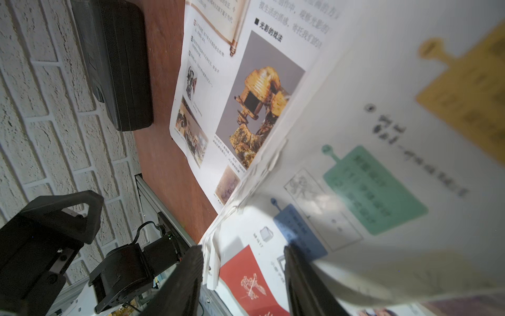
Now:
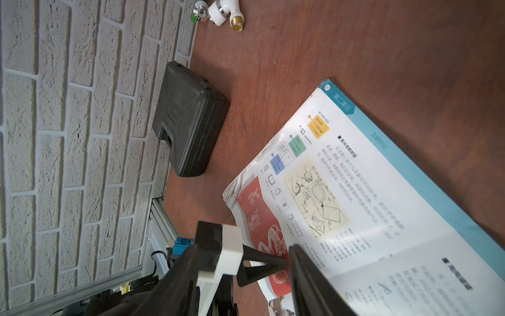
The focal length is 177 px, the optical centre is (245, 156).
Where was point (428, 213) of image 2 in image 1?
out of view
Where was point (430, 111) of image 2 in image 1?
out of view
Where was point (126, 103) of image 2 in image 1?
[52, 73]
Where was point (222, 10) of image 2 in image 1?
out of view
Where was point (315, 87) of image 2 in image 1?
out of view
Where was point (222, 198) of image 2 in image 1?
[173, 140]
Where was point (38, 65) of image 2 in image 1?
out of view
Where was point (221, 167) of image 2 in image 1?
[161, 102]
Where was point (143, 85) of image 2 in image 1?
[64, 45]
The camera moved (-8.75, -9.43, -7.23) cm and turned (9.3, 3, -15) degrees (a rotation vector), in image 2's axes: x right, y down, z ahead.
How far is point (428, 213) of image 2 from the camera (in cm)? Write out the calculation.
Match in image 1: out of view, so can't triangulate
Depth by eye ≈ 16.3 cm
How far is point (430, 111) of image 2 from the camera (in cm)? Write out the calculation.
Match in image 1: out of view, so can't triangulate
Depth by eye ≈ 16.5 cm
